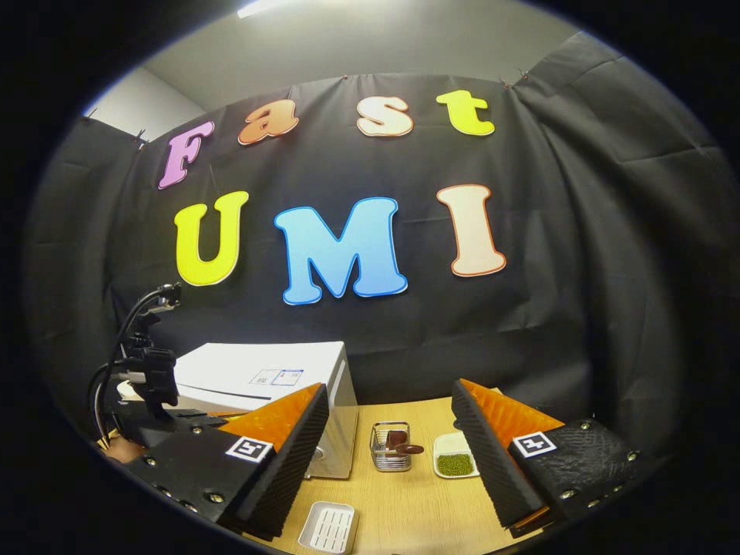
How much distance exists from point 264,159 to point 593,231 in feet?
3.575

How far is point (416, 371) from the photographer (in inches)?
25.45

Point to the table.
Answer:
(414, 509)

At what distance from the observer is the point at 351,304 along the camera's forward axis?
671mm

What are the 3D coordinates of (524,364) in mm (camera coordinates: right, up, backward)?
(484, -313, -621)

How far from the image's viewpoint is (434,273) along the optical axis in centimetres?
66.6

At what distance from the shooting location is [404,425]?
425mm

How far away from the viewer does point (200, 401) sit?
10.87 inches

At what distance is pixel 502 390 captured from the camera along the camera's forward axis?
62.2 cm

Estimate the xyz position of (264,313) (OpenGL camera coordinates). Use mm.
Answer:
(-314, -118, -673)

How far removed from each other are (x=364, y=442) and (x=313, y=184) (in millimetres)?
782

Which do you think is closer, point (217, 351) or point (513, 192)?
point (217, 351)

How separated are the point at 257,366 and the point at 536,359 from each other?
0.786m

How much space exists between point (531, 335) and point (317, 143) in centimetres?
96.2

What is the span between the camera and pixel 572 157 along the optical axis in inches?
20.85

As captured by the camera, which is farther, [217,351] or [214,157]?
[214,157]

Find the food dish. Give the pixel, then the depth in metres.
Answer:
(455, 462), 0.321 metres

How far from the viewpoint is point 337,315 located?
2.201ft
